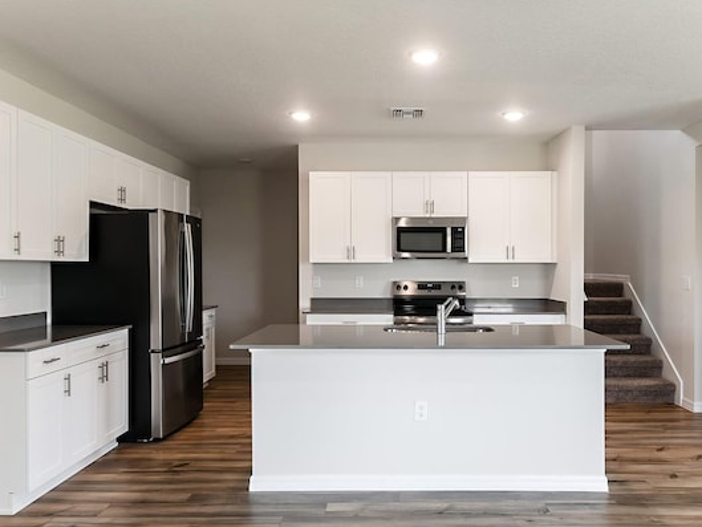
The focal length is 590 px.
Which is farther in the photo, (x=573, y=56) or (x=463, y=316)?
(x=463, y=316)

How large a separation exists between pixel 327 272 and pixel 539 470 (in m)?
3.34

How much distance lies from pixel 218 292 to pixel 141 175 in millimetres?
2848

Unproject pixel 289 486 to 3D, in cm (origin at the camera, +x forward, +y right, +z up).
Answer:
(339, -35, -128)

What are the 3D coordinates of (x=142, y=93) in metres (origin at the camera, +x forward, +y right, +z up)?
(4.33, -1.51, 1.23)

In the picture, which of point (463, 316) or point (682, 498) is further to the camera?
point (463, 316)

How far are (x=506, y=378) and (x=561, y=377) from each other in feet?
1.05

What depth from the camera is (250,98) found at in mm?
4461

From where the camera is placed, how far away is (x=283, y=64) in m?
3.70

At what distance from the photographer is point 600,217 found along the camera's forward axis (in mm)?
7592

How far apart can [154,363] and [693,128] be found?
5003 millimetres

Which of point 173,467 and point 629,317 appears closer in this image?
point 173,467

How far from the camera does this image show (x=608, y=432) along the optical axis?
179 inches

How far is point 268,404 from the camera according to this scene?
3.41 m

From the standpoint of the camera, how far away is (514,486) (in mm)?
3361

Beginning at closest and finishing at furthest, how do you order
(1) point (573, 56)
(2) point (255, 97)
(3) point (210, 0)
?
(3) point (210, 0) → (1) point (573, 56) → (2) point (255, 97)

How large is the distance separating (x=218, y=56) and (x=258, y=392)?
1997 mm

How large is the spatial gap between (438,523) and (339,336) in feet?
3.81

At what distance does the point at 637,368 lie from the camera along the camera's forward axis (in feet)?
19.2

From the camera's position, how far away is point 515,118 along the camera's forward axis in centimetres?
506

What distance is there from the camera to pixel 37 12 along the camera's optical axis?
9.74 ft

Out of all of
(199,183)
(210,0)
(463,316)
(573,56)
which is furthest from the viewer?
(199,183)

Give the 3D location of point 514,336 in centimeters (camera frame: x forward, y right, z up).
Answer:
(351, 97, -44)
